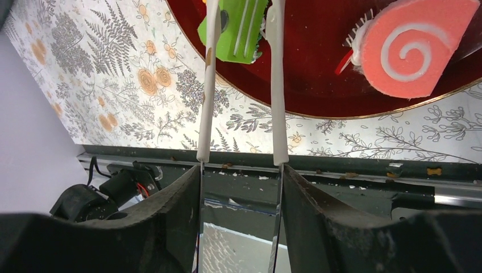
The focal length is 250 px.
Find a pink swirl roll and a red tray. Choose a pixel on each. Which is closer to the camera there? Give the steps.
Pink swirl roll: pixel (415, 31), depth ≈ 13.5 cm
Red tray: pixel (323, 95), depth ≈ 21.8 cm
Comparison: 13.5 < 21.8
Closer: pink swirl roll
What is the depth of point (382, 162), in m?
0.236
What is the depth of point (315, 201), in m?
0.087
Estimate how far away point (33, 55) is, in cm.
54.8
